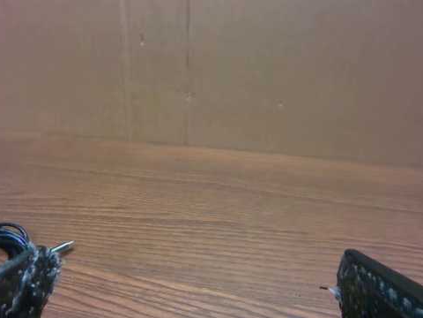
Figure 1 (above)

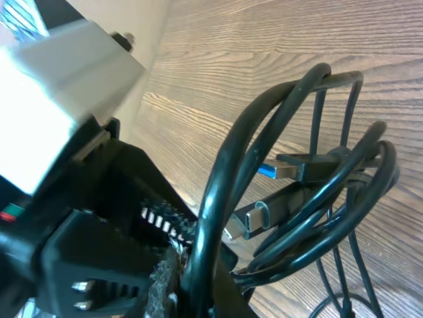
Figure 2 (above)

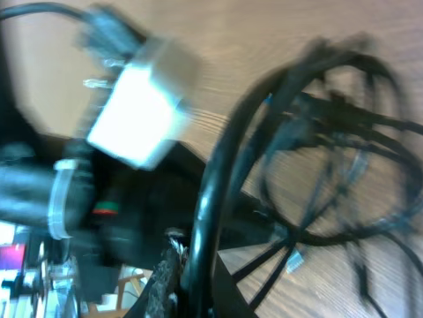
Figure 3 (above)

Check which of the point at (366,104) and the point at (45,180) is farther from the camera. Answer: point at (366,104)
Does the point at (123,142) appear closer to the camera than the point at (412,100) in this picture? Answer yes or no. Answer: Yes
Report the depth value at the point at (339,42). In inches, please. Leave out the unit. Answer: 13.5
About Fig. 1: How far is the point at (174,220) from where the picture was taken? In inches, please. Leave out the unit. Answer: 16.1
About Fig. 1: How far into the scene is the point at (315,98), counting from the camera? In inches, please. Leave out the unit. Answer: 22.5
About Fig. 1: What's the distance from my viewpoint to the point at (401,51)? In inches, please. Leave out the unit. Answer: 20.2
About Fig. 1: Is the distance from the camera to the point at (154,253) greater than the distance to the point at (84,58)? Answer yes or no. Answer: No
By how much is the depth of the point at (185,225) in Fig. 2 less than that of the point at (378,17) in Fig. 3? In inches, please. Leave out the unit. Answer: 6.8
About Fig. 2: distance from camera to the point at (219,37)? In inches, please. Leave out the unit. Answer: 23.0
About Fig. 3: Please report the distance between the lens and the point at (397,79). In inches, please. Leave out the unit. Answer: 11.2
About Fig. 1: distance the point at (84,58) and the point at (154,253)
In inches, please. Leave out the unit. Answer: 19.0
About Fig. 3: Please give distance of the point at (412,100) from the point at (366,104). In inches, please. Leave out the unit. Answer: 1.7
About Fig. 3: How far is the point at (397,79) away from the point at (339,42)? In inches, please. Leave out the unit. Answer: 3.5
